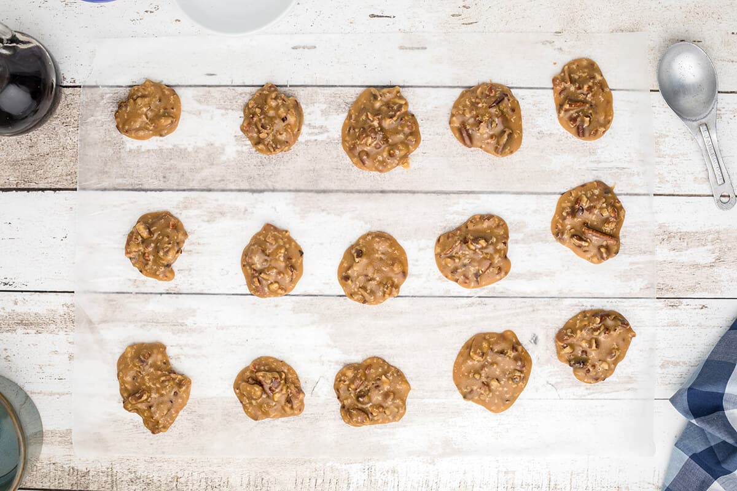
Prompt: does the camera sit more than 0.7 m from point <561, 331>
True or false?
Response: false

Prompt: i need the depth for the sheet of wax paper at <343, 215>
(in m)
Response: roughly 0.500 m

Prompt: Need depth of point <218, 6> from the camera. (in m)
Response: roughly 0.478 m

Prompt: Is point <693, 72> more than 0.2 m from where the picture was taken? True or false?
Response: true

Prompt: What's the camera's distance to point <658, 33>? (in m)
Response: roughly 0.503 m

